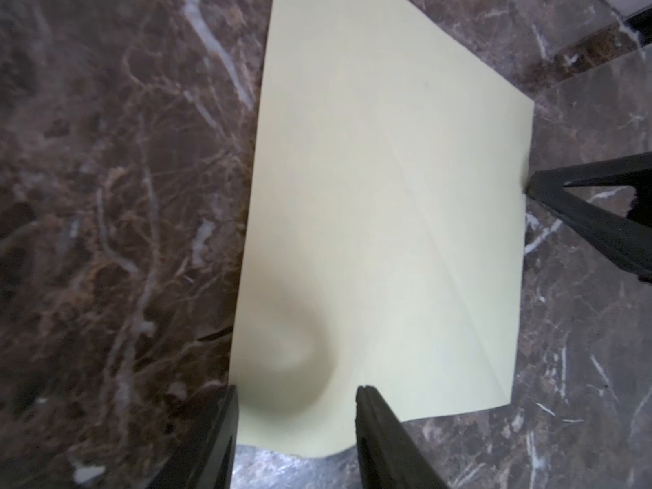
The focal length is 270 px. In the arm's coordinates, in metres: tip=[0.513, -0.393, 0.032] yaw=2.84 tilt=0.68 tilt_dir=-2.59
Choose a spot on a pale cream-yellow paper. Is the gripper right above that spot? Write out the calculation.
Pale cream-yellow paper: pixel (384, 248)
Where the gripper would land: (278, 382)
Offset right in the image ≈ 0.055 m
Offset up in the image ≈ 0.050 m
Image right, in the arm's axes = (cos(yaw), sin(yaw)) = (cos(2.84), sin(2.84)) = (-0.955, 0.297)
Image up, in the arm's axes = (-sin(yaw), cos(yaw)) = (-0.297, -0.955)
Move = offset right × image right + offset up × image up = 0.055 × (-0.955, 0.297) + 0.050 × (-0.297, -0.955) = (-0.067, -0.031) m
New position = tip + move = (0.513, -0.393) + (-0.067, -0.031) = (0.446, -0.424) m
Length of the move = √((-0.067)² + (-0.031)²) = 0.074 m
Lined up (within 0.02 m)? 0.074 ≥ 0.02, so no
